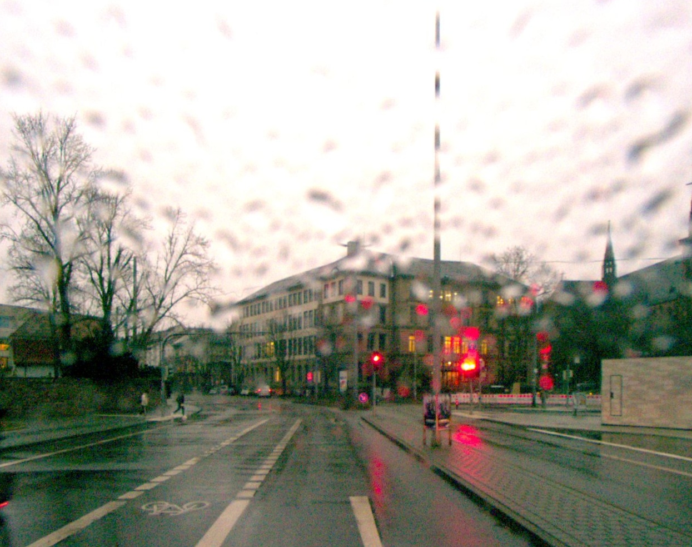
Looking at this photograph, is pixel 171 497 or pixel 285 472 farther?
pixel 285 472

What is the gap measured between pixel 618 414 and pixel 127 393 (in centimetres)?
2983

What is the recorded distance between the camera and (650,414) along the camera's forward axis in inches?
779

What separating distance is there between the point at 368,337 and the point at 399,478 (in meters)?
71.2

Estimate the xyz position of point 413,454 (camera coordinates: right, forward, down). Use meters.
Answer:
(1.56, 11.24, 4.17)

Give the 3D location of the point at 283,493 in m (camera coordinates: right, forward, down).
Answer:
(-1.02, 7.56, 3.50)

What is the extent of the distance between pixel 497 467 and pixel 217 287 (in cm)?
3036

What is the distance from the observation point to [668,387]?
19516mm

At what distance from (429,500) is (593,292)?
73.0 m

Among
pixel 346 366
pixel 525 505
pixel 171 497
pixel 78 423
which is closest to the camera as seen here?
pixel 525 505

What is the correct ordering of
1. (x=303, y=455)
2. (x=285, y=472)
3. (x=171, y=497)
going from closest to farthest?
1. (x=171, y=497)
2. (x=285, y=472)
3. (x=303, y=455)

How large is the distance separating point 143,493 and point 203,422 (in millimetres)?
17920

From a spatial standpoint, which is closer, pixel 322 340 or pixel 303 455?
pixel 303 455

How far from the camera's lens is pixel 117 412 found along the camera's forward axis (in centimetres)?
3240

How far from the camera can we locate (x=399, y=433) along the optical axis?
16.1 meters

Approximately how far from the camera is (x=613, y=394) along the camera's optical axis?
21.0 metres

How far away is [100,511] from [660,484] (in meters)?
20.3

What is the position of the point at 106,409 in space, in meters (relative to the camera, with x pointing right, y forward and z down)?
(-15.80, 31.35, 8.75)

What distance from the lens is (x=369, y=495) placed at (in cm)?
742

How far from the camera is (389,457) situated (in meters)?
11.4

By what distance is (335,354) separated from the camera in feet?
232

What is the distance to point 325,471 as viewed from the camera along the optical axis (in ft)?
31.8

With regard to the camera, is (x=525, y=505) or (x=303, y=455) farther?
(x=303, y=455)
